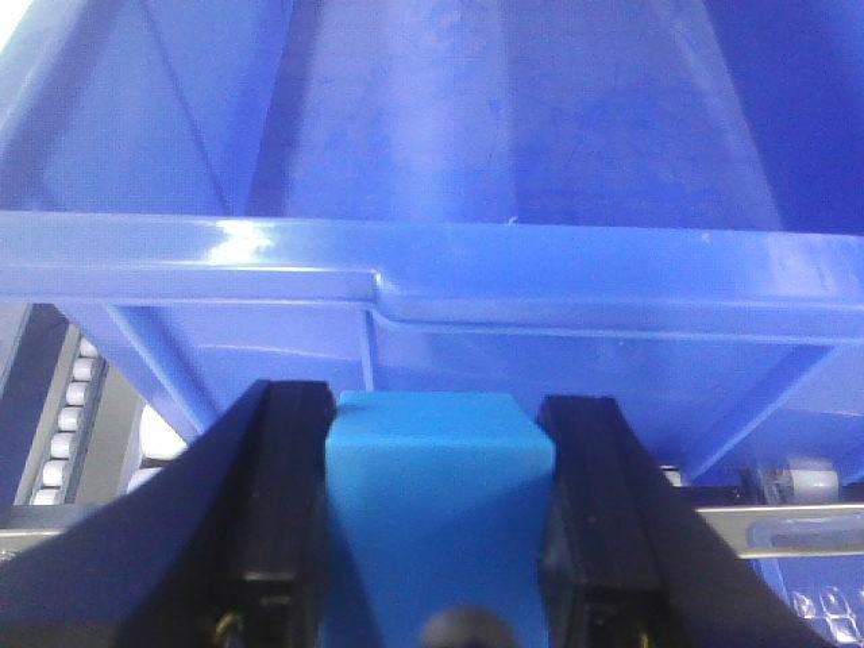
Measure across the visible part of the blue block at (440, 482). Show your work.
Real size ≈ 3.5 cm
Edges: (439, 610), (441, 393)
Apparent size = √((441 − 439)² + (610 − 393)²) = 217 px
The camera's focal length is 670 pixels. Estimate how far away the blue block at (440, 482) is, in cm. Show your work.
Distance = focal length × real size ÷ apparent size = 670 × 3.5 ÷ 217 = 10.8 cm
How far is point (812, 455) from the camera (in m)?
0.287
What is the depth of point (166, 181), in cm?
28.2
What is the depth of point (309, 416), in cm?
10.3
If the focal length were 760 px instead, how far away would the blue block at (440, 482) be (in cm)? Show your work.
Distance = focal length × real size ÷ apparent size = 760 × 3.5 ÷ 217 = 12.3 cm
